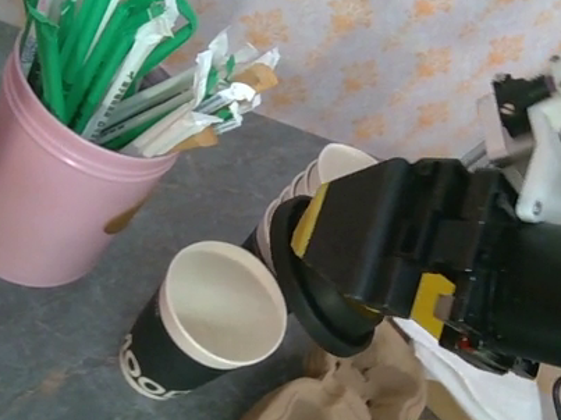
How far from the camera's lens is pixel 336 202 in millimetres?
230

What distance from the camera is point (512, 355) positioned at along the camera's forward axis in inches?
8.16

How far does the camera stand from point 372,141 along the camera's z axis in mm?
794

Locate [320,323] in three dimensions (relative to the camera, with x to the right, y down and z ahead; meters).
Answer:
(0.019, 0.053, 0.253)

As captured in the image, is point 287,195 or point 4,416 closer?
point 4,416

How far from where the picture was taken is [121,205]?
349 mm

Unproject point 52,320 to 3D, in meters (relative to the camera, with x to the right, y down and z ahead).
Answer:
(-0.162, 0.079, 0.393)

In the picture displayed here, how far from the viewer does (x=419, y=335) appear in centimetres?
50.5

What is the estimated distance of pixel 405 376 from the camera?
0.479 metres

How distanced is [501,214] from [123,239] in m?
0.340

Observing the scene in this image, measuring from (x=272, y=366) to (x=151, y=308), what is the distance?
0.166 m

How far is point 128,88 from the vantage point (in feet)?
1.156

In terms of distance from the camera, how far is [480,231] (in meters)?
0.193

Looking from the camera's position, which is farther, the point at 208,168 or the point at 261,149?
the point at 261,149

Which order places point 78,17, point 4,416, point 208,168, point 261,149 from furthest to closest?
point 261,149 → point 208,168 → point 4,416 → point 78,17

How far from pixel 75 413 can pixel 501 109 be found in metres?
0.322

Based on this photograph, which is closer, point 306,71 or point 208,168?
point 208,168

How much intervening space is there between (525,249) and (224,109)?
173mm

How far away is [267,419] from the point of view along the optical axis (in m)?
0.359

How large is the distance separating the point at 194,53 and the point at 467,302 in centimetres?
50.1

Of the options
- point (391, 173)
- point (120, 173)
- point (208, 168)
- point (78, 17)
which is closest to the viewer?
point (391, 173)

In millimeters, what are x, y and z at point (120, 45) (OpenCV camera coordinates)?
(-83, -86, 299)

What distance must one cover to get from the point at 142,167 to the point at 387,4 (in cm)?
40.5
